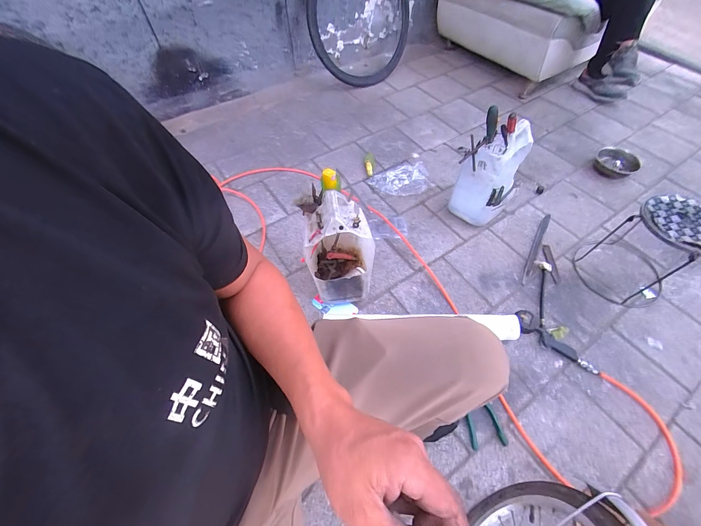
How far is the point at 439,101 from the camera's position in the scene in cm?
168.2

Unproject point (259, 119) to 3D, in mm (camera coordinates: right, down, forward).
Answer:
(-474, -744, 1554)

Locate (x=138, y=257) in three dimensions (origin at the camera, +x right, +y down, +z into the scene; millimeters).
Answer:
(-133, -4, 189)

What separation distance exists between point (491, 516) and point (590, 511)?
0.704 feet

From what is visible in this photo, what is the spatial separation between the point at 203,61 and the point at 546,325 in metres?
1.79

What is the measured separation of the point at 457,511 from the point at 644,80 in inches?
102.40

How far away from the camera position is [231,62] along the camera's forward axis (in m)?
1.44

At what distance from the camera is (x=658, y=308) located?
0.98 m

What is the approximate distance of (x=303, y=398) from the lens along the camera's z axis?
297 mm

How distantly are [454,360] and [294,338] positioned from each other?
21.9cm

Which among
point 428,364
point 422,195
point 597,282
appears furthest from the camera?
point 422,195

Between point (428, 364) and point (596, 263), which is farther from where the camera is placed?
point (596, 263)

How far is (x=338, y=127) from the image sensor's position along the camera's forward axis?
1.54m

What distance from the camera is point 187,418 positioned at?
0.742ft

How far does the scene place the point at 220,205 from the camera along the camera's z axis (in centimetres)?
27.8

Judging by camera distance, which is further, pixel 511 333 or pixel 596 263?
pixel 596 263

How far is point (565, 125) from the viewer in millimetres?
1486

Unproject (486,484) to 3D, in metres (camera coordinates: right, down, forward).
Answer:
(0.333, 0.544, 0.736)

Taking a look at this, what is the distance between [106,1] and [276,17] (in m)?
0.68

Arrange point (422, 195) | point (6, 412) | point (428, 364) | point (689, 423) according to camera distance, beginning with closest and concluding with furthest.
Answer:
point (6, 412) → point (428, 364) → point (689, 423) → point (422, 195)

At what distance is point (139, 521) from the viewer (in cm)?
21.2

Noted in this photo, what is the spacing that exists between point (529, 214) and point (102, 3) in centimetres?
178.0

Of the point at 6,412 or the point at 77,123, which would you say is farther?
the point at 77,123
